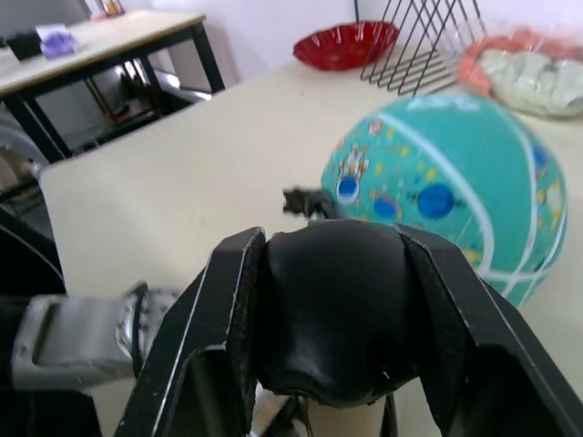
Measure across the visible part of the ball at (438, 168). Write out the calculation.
True size: about 16.4 cm
Edges: (358, 125), (564, 236)
Size in pixels = sqrt((564 - 358)^2 + (236 - 125)^2) = 234 px
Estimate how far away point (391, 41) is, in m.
0.749
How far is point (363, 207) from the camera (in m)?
0.244
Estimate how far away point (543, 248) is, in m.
0.236
